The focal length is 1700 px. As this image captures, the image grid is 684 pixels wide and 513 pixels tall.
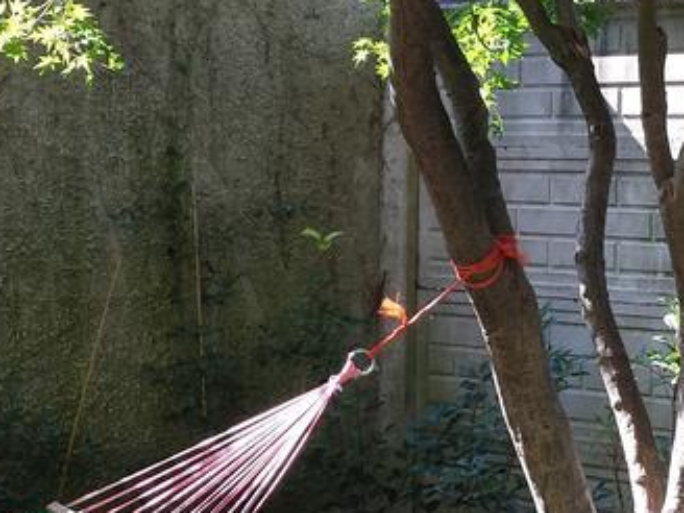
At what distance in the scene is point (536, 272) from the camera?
5.41m

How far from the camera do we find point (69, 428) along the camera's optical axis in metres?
5.30

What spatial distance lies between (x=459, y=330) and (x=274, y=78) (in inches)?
41.1

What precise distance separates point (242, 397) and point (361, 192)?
2.71 ft

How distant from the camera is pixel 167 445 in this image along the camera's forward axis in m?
5.52

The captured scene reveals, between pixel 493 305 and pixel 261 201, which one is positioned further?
pixel 261 201

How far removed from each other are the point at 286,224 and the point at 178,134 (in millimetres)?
473

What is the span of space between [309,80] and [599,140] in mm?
2465

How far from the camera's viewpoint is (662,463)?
3399mm

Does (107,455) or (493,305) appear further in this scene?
(107,455)

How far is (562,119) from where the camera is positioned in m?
5.31

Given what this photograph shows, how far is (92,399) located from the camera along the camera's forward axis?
540cm

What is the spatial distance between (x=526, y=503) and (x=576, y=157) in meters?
1.08

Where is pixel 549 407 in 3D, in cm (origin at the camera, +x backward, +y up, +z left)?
(-306, -27, -37)

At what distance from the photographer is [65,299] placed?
5.35 m

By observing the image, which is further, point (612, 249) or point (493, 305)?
point (612, 249)

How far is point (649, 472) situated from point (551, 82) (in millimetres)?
2196

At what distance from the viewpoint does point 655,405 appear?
4.97 meters

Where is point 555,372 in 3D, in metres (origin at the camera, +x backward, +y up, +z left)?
(-5.08, -0.35, -0.64)

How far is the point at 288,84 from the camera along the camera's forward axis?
5.78 m

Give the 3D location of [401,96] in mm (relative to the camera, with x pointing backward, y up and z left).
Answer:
(-2915, 272, -102)
